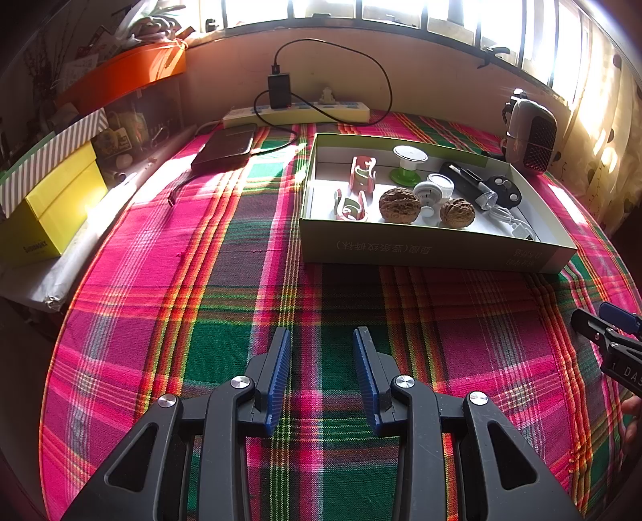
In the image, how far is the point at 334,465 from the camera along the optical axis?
0.285 feet

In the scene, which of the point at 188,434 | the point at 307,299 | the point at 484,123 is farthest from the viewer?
the point at 484,123

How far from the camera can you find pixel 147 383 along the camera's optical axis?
0.106 m

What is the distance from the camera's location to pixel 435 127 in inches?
15.56

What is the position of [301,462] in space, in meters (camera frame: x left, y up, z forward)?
(0.009, -0.086, 0.087)

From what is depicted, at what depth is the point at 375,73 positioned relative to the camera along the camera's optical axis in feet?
1.260

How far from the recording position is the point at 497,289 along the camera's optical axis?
14.6 centimetres

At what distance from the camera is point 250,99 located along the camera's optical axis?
42.3 centimetres

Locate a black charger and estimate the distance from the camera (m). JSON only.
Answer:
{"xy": [279, 90], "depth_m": 0.335}

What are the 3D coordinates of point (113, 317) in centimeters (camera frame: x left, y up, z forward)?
(15.1, -3.3, 13.1)

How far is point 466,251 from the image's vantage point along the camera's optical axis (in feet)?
0.463

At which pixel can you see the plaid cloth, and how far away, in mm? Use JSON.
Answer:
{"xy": [225, 281], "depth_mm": 153}

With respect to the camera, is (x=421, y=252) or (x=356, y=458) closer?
(x=356, y=458)

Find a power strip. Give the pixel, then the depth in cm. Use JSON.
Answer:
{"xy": [297, 110], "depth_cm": 34.8}

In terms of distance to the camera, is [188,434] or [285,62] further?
[285,62]

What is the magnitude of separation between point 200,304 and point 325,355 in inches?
3.26

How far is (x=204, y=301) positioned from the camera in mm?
143

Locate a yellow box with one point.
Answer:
[48,213]

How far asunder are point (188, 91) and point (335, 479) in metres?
0.650

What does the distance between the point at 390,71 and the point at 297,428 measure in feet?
1.934

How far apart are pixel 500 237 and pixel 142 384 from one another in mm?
238
